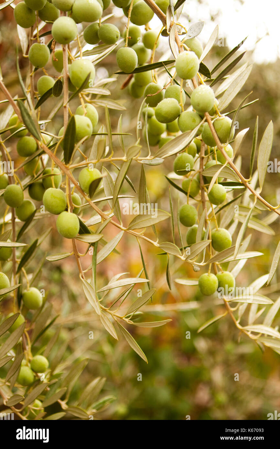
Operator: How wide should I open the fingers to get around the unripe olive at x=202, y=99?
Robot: 0.017 m
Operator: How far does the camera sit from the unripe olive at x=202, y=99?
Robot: 0.379 m
